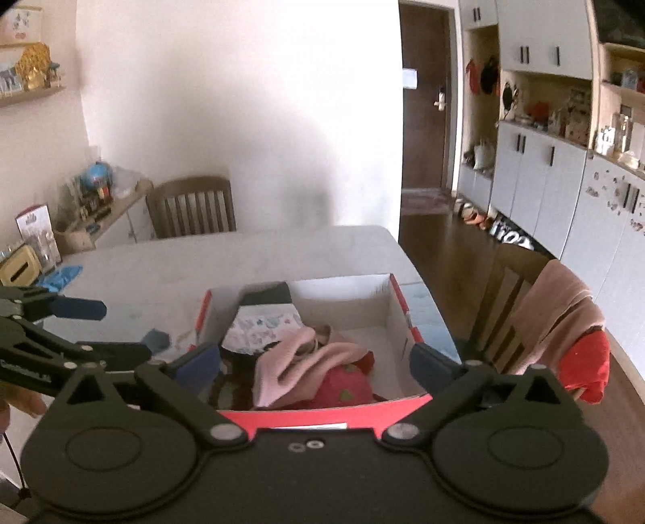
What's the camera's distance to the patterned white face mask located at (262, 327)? From the viewpoint of this photo, the patterned white face mask located at (262, 327) is 38.7cm away.
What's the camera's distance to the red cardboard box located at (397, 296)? From the viewpoint of this photo, the red cardboard box located at (397, 296) is 39.7cm away.
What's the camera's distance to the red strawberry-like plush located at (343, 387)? From the viewpoint of this photo, the red strawberry-like plush located at (343, 387) is 30.5cm away.
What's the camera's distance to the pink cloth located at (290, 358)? From the viewpoint of this photo, the pink cloth located at (290, 358) is 28.7cm away.
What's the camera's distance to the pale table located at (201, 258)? From the viewpoint of this photo, the pale table located at (201, 258) is 71.8cm away.
